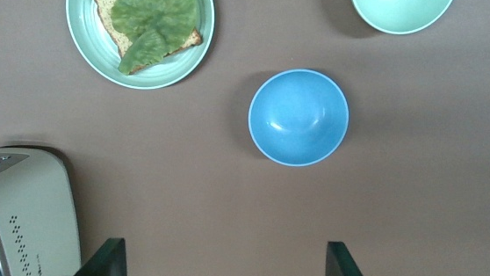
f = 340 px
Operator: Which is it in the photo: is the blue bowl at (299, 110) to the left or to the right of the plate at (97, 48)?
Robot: Right
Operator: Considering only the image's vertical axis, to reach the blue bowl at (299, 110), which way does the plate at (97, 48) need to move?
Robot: Down
